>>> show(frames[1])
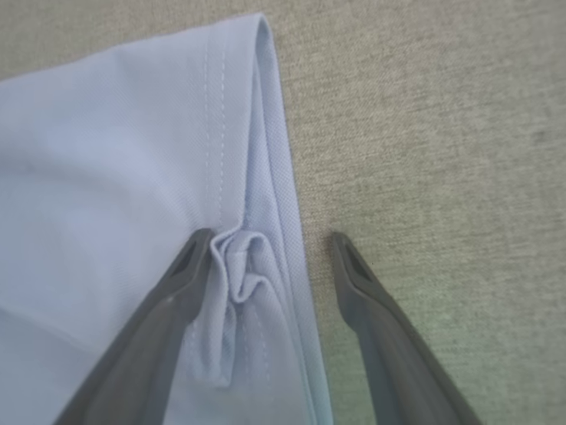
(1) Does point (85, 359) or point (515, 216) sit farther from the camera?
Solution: Point (85, 359).
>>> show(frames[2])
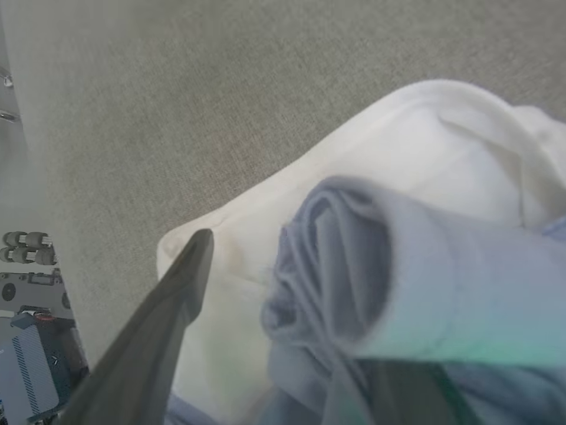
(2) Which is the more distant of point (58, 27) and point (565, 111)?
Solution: Point (58, 27).
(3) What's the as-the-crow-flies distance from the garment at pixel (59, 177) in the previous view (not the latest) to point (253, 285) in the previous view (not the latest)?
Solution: ~9.4 cm.
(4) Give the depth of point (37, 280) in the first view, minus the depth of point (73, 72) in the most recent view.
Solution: -5.4 cm.
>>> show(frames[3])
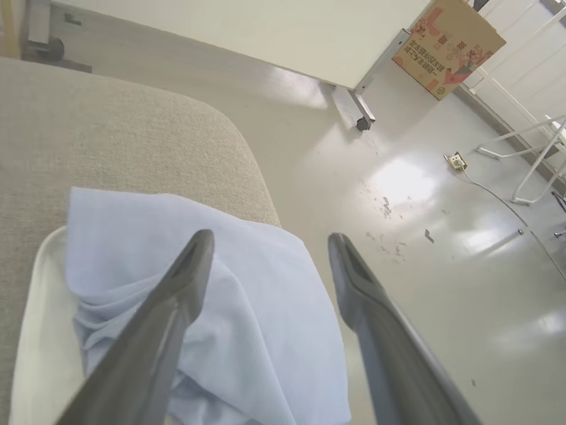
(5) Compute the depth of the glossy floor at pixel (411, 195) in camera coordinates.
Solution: ~137.0 cm.
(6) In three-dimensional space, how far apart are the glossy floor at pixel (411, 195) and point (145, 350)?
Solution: ~144.9 cm.
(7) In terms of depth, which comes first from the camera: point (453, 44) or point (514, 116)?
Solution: Point (453, 44).
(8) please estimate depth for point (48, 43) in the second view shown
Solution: ~18.1 cm.
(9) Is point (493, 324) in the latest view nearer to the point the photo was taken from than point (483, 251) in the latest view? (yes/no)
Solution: Yes.
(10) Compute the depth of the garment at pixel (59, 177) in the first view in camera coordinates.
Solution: ~11.4 cm.
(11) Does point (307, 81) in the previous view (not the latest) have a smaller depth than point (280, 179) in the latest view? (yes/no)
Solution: Yes.
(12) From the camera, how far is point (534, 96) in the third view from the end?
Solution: ~9.4 cm.
